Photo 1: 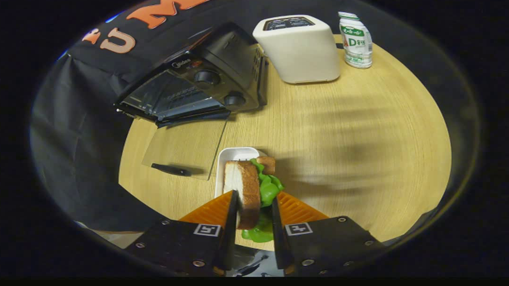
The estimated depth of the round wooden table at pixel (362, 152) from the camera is 202 millimeters.
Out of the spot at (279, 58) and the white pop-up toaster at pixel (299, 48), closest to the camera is the white pop-up toaster at pixel (299, 48).
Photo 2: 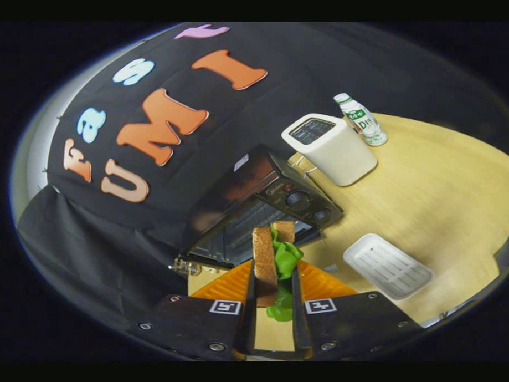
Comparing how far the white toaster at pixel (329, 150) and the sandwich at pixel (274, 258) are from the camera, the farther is the white toaster.
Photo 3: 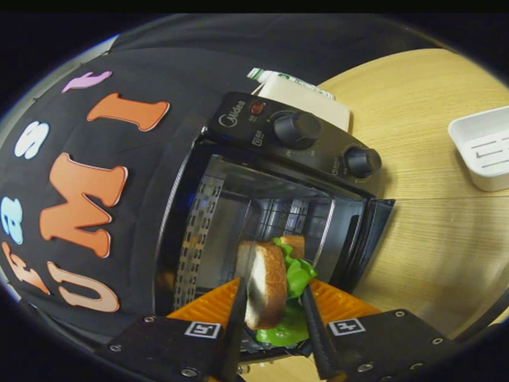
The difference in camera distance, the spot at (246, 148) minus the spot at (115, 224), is -406 millimeters.
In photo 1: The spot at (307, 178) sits 227 millimeters from the camera.
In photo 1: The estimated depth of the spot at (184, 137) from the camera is 376 millimeters.
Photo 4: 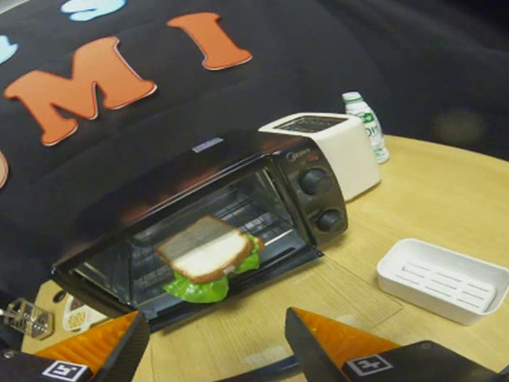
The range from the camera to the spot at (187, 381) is 229 millimeters.
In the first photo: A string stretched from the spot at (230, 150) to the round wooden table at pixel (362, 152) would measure 214 millimeters.
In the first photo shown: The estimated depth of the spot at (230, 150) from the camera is 245 millimeters.
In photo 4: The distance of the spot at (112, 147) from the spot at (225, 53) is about 469 millimeters.
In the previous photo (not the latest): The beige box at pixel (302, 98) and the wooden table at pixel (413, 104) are 158 millimeters apart.
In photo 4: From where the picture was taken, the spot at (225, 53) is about 717 millimeters away.
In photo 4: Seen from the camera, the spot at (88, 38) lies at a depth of 539 millimeters.
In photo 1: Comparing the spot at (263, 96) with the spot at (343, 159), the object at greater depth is the spot at (263, 96).
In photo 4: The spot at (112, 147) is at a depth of 696 millimeters.
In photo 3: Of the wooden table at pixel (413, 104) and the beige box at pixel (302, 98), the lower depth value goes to the wooden table.
